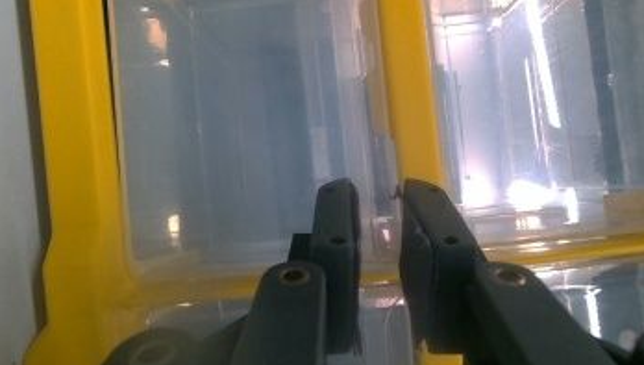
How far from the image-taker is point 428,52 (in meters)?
0.097

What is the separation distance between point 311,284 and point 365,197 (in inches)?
1.34

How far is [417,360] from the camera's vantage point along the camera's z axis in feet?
0.294

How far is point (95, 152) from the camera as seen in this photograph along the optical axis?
108 millimetres

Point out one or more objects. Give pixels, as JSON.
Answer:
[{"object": "clear drawer lip", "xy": [382, 226]}]

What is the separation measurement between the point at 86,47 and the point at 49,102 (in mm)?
28

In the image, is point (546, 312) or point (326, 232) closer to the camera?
point (546, 312)

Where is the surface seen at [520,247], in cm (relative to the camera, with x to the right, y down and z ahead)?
(5.1, 1.6, 9.9)

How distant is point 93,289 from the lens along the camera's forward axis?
9.1cm

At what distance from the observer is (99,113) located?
0.323ft

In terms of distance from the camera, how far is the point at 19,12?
4.85 inches

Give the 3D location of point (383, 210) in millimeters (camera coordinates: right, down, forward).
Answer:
(15, 7, 94)

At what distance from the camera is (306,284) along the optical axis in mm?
66

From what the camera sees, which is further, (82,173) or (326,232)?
(82,173)

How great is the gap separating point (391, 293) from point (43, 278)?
8.6 cm

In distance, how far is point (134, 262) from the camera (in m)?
0.102
